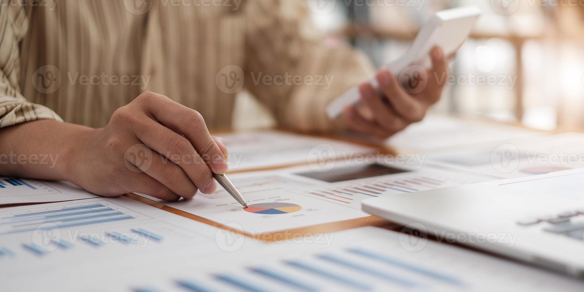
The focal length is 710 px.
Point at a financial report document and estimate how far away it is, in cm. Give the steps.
Location: (313, 194)
Edge pixels: (147, 197), (490, 178)
Size in pixels = sqrt((490 - 147)^2 + (197 - 178)^2) = 344 px
True size: about 27.0 cm
Depth = focal length * true size / size in pixels = 710 * 27.0 / 344 = 55.7 cm
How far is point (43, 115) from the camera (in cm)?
60.7
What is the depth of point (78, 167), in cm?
54.7
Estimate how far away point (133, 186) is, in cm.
52.5
